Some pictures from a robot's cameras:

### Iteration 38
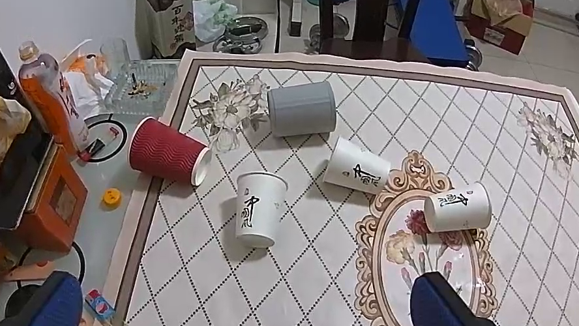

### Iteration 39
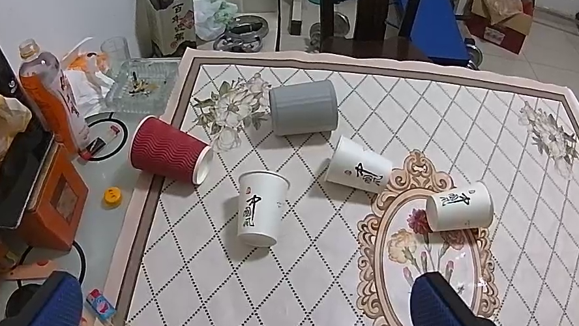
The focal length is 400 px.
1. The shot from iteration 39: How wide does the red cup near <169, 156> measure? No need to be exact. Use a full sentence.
A gripper closing on the red cup near <169, 156> needs an opening of about 75 millimetres.
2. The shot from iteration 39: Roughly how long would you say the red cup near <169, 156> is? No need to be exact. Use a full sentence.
In the real world, the longest dimension of the red cup near <169, 156> is about 117 millimetres.
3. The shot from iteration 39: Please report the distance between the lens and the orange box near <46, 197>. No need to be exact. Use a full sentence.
Seen from the camera, the orange box near <46, 197> lies at a depth of 501 millimetres.
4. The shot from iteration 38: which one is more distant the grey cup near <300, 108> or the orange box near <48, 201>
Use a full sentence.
Of the grey cup near <300, 108> and the orange box near <48, 201>, the one with the larger depth is the grey cup.
